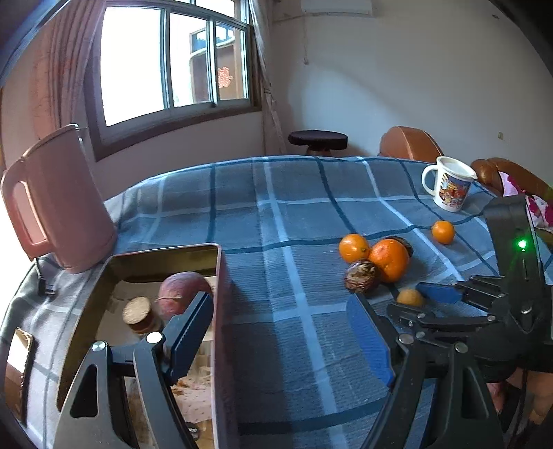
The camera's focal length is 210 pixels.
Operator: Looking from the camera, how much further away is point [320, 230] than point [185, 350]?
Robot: about 219 millimeters
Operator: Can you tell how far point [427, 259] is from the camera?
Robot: about 236 millimeters
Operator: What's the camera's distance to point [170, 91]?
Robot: about 1039 millimeters
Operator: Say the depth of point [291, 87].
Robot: about 2083 millimeters
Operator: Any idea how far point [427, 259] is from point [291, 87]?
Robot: about 2601 millimeters
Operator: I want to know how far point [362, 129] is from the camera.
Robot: about 2118 millimeters
